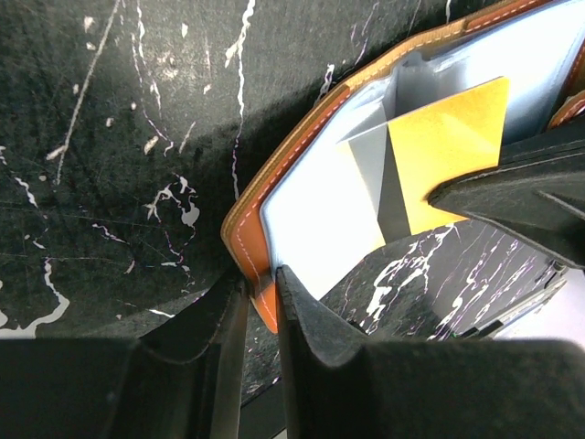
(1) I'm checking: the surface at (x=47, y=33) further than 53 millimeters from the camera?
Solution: Yes
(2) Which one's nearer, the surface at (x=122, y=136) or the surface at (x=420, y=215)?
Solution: The surface at (x=122, y=136)
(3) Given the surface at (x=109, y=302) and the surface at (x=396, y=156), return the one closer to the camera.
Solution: The surface at (x=109, y=302)
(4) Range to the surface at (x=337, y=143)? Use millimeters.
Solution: 123 millimeters
